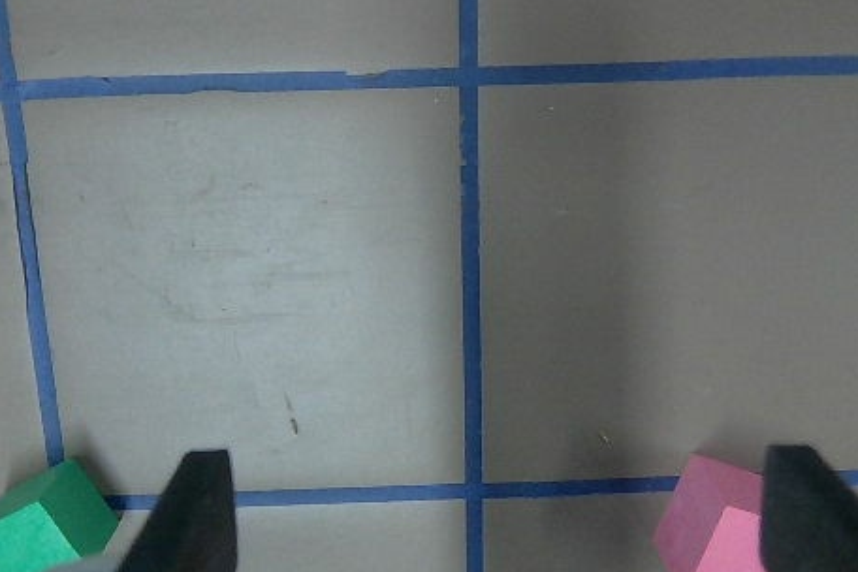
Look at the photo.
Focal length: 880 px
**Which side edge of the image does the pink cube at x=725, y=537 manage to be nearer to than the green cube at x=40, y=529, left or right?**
right

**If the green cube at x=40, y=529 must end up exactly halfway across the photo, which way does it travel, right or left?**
right

